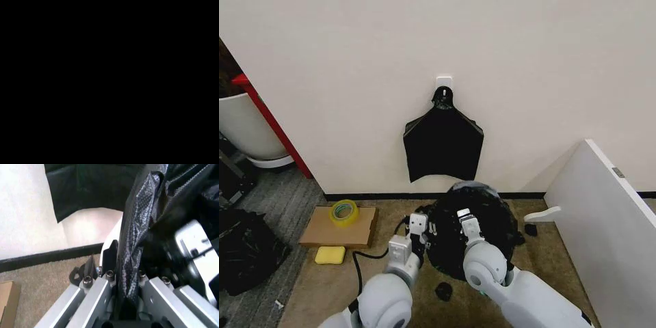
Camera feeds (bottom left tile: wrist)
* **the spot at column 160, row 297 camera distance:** 71 mm
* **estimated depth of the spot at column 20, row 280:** 456 mm
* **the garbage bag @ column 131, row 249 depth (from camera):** 84 mm
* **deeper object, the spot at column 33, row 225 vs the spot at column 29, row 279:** the spot at column 29, row 279
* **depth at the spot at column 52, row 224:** 415 mm
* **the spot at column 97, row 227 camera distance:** 481 mm
